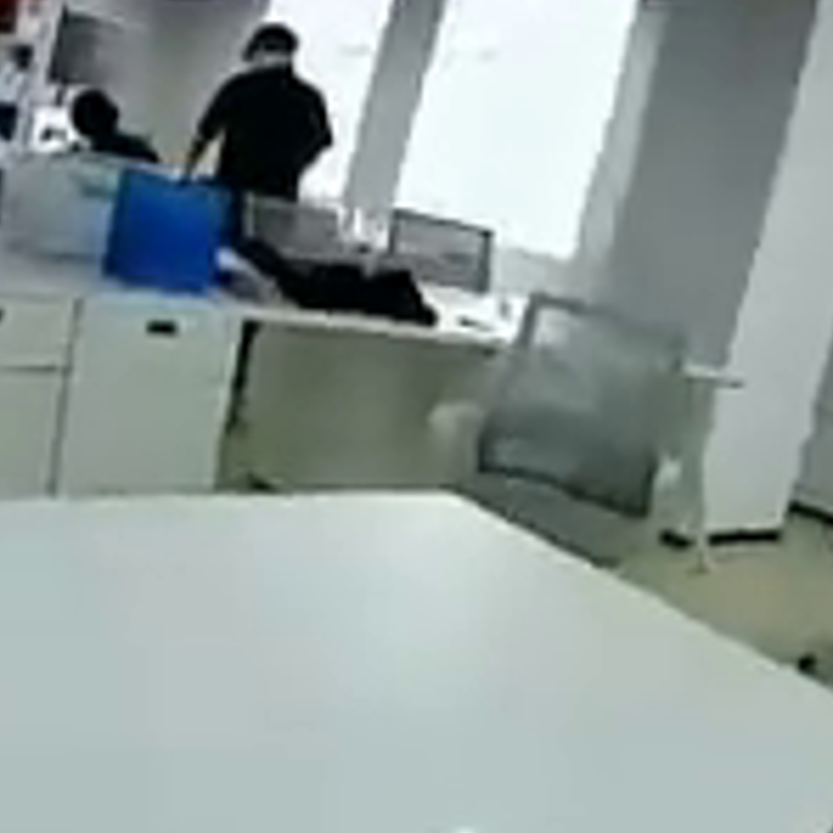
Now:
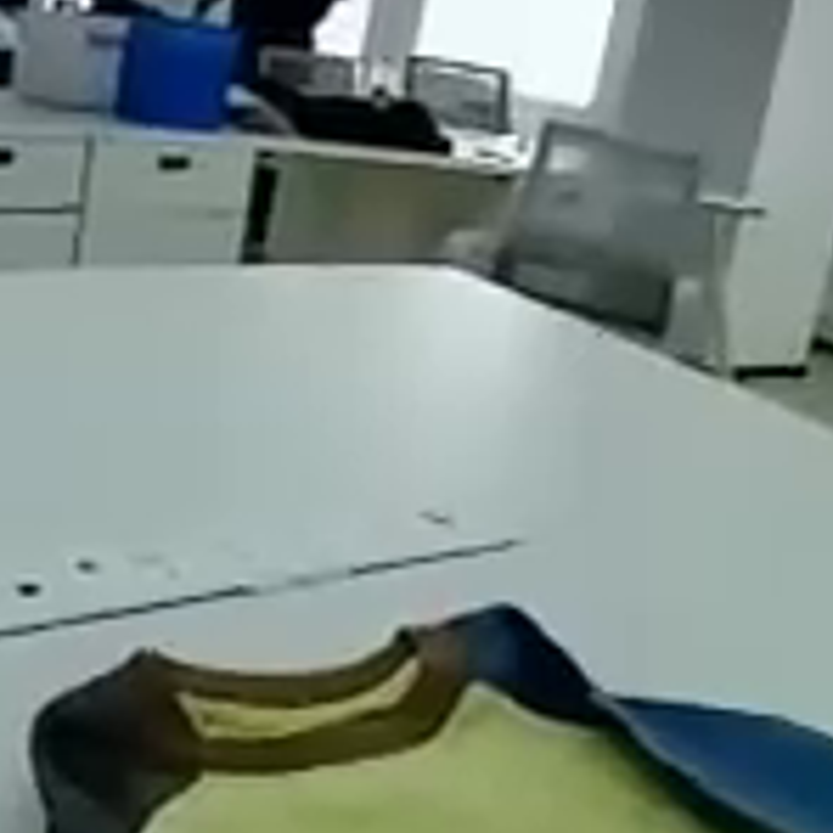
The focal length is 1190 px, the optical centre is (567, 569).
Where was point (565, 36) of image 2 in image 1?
[545, 184]
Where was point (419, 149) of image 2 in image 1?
[404, 319]
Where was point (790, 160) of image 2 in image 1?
[770, 327]
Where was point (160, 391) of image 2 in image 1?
[176, 680]
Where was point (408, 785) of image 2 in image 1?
out of view
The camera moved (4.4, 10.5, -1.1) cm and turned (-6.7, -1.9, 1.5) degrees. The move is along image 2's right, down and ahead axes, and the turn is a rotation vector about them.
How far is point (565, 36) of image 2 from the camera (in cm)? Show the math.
Same point in image 1: (545, 184)
Lens distortion: too large to triangulate
Estimated depth ≈ 544.1 cm
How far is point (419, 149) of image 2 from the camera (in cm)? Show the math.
Same point in image 1: (404, 319)
Lens distortion: too large to triangulate
Estimated depth ≈ 283.5 cm
